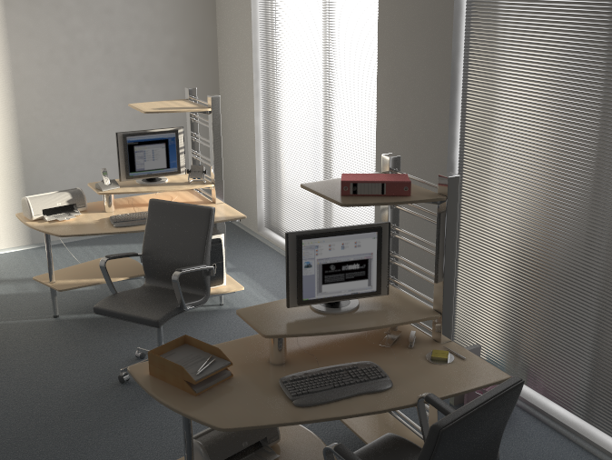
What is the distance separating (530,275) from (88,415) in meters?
2.69

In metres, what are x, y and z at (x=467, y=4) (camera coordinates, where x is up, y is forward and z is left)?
(1.33, 4.72, -0.95)

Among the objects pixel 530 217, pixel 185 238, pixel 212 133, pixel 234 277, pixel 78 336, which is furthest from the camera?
pixel 234 277

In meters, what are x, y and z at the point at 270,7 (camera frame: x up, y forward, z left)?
(1.91, 6.91, 0.31)

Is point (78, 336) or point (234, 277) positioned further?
point (234, 277)

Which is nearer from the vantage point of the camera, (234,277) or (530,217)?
(530,217)

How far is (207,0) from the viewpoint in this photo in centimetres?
770

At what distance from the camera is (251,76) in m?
7.30

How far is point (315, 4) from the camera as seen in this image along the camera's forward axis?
623 centimetres

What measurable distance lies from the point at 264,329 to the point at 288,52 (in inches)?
143

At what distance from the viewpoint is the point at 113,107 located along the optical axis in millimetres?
7548

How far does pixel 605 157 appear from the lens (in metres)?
4.01

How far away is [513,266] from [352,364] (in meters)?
1.52

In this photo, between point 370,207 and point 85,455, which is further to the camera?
point 370,207

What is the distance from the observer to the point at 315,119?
21.5 feet

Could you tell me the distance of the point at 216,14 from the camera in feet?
25.5

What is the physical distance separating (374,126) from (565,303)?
204 centimetres

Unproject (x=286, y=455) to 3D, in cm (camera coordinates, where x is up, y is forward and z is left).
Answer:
(-106, 382, 9)

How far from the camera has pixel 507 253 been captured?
4.77 metres

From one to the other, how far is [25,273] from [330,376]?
4177mm

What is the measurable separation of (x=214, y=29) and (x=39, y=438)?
15.0ft

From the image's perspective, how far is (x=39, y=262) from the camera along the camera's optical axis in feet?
23.5

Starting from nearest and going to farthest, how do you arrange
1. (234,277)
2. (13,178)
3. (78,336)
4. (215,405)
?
(215,405) < (78,336) < (234,277) < (13,178)
